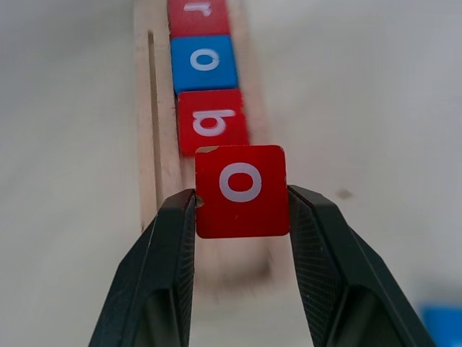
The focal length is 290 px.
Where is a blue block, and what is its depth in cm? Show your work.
Location: (203, 59)
Opposite edges: (172, 66), (234, 60)
Apparent size = √((234 - 172)² + (66 - 60)²) = 62 px
Actual size ≈ 2.9 cm
Distance from the camera = focal length × actual size / apparent size = 290 × 2.9 / 62 = 13.6 cm
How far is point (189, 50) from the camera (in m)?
0.134
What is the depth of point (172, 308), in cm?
6.1
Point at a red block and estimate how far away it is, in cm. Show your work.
Location: (241, 187)
Opposite edges: (196, 192), (287, 191)
Apparent size = √((287 - 196)² + (192 - 191)²) = 91 px
Actual size ≈ 3.0 cm
Distance from the camera = focal length × actual size / apparent size = 290 × 3.0 / 91 = 9.6 cm
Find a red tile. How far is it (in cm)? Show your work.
Location: (193, 18)
Opposite edges: (169, 19), (227, 15)
Apparent size = √((227 - 169)² + (19 - 15)²) = 58 px
Actual size ≈ 2.9 cm
Distance from the camera = focal length × actual size / apparent size = 290 × 2.9 / 58 = 14.5 cm
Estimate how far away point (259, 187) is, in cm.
9.6
